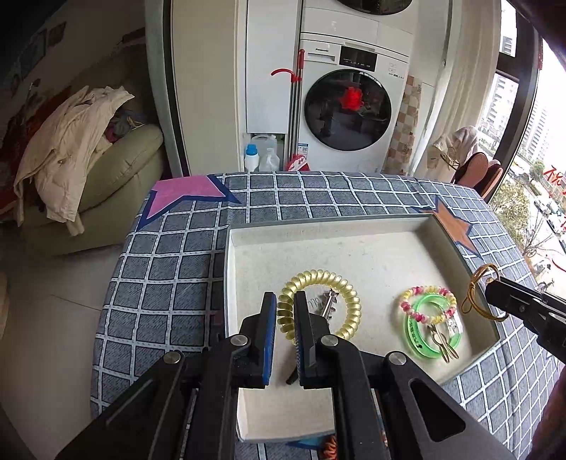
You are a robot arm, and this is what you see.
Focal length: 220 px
excess range of the surface at (312, 142) relative to the surface at (236, 358)	42.0 inches
